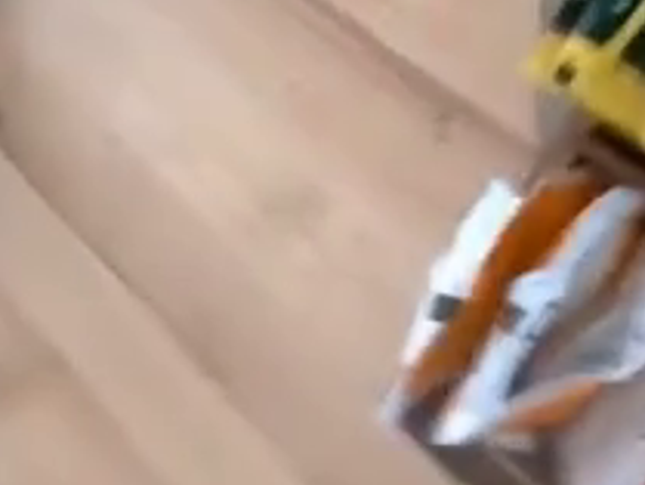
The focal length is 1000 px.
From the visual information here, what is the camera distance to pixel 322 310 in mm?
351

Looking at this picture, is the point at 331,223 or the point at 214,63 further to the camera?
the point at 214,63

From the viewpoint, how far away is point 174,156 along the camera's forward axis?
0.403 m

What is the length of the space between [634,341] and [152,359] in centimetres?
23.0

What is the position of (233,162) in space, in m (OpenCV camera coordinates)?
(-0.032, -0.028, 0.383)

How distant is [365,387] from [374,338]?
0.017m

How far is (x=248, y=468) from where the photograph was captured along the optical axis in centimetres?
36.6

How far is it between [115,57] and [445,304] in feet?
0.829

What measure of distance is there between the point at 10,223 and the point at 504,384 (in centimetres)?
31.0

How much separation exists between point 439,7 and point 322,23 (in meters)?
0.048

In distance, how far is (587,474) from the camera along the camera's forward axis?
0.217 metres

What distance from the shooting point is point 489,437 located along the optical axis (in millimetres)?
226

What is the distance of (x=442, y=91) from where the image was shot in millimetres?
329

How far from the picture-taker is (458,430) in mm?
210

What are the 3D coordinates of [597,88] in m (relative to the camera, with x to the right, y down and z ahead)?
(0.063, -0.035, 0.228)

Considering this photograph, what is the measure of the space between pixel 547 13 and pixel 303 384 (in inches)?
5.81

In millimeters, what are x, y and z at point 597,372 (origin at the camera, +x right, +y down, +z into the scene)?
(61, 29, 216)

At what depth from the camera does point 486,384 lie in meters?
0.207

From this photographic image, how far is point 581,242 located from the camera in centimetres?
20.3
